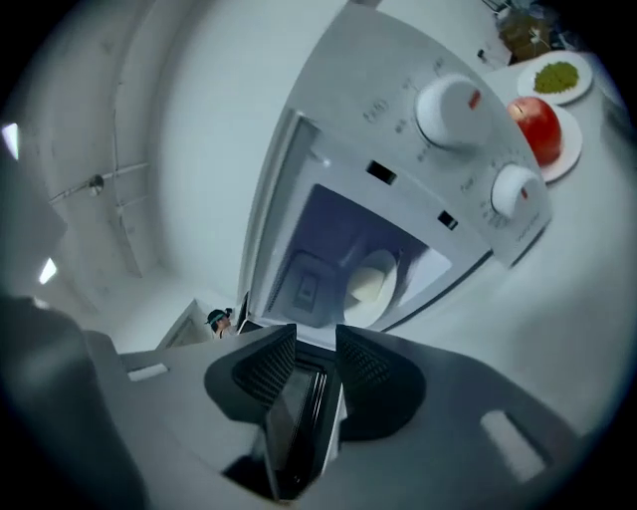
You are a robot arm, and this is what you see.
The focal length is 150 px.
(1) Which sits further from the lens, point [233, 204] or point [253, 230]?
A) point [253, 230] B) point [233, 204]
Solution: A
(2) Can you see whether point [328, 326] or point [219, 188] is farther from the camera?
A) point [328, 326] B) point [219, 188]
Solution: B
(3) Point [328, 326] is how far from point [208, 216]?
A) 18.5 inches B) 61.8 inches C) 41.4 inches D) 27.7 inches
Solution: B
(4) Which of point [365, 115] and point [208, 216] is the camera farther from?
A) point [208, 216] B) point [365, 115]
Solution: A
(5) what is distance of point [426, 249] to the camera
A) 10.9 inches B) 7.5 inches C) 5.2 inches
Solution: B
